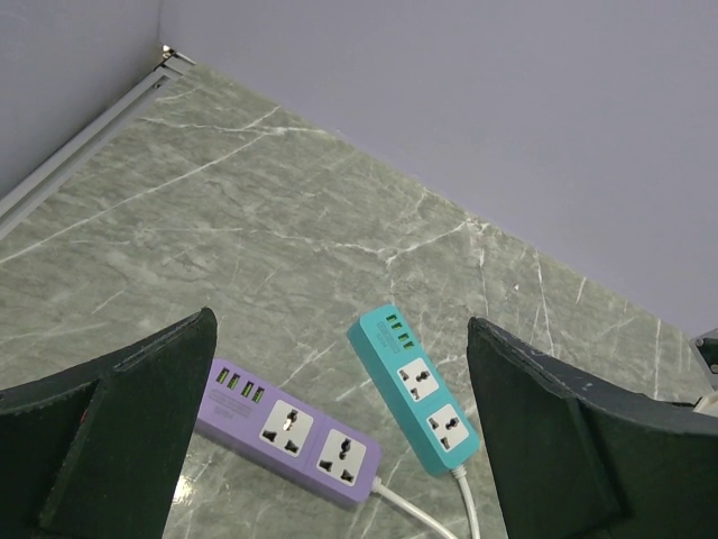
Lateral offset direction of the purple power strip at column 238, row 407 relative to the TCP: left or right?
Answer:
Hmm, left.
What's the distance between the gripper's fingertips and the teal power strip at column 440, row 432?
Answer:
28.3 centimeters in a straight line.
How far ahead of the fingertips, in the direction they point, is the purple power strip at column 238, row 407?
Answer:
Roughly 5.0 centimeters ahead of the tips.
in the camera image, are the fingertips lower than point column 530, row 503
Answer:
No.
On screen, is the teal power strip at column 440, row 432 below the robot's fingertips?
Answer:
Yes.
